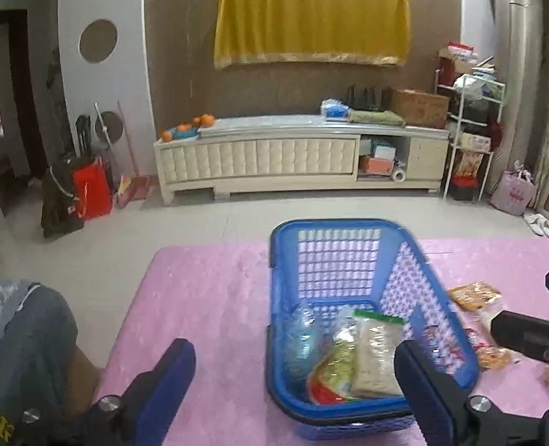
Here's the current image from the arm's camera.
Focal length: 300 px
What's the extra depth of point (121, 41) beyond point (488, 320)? ~1.08 metres.
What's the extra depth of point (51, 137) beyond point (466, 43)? ~0.88 metres.
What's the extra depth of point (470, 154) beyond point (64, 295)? ~0.45 metres.
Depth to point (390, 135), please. ~1.61 metres.
